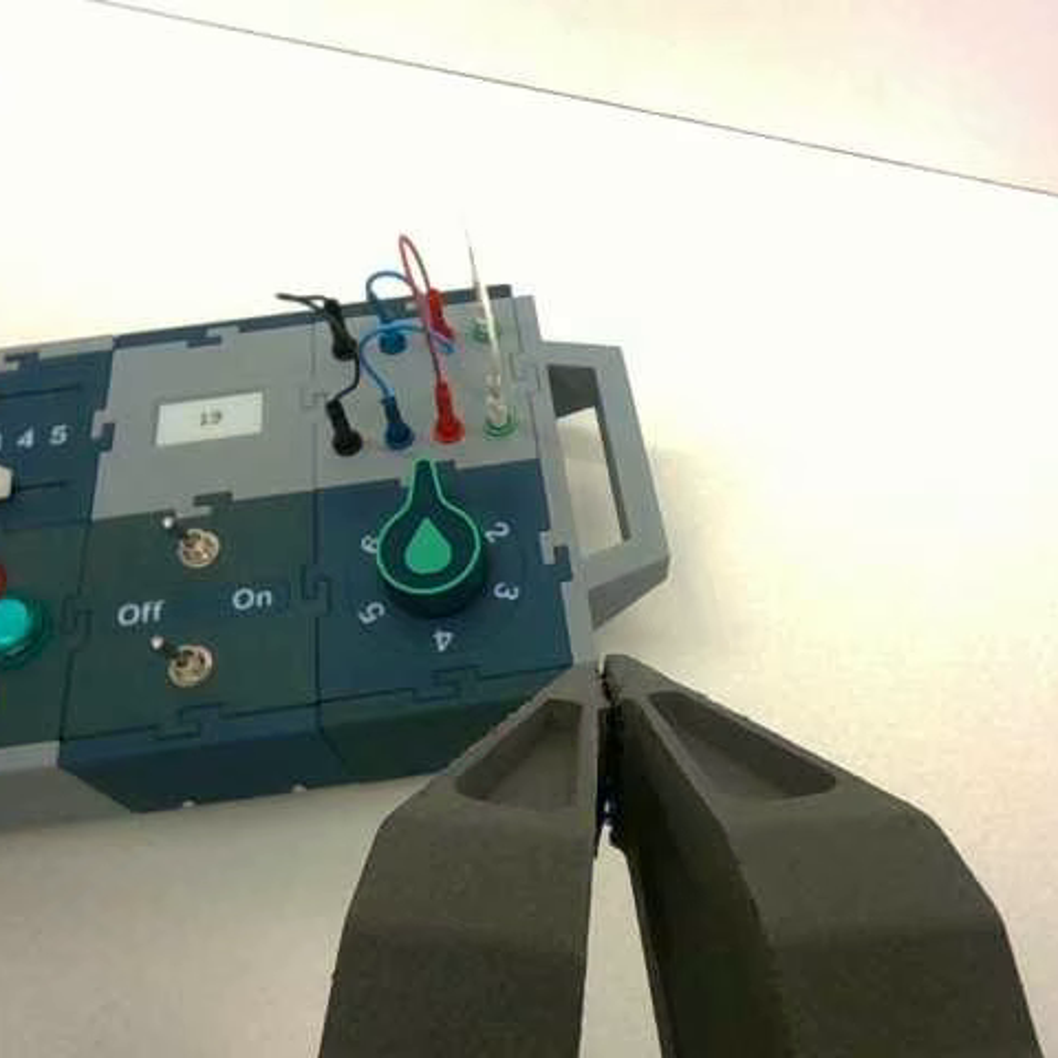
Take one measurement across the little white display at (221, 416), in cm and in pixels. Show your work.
True span ≈ 4.9 cm
Edge pixels: (157, 426), (262, 411)
Apparent span = √((262 − 157)² + (426 − 411)²) = 106 px
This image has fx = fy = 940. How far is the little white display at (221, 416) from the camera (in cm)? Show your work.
Depth = focal length × true span ÷ apparent span = 940 × 4.9 ÷ 106 = 43.5 cm
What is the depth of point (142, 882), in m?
0.40
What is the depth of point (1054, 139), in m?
0.56
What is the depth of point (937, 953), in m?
0.07
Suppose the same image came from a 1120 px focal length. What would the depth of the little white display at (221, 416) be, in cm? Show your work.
Depth = focal length × true span ÷ apparent span = 1120 × 4.9 ÷ 106 = 51.8 cm
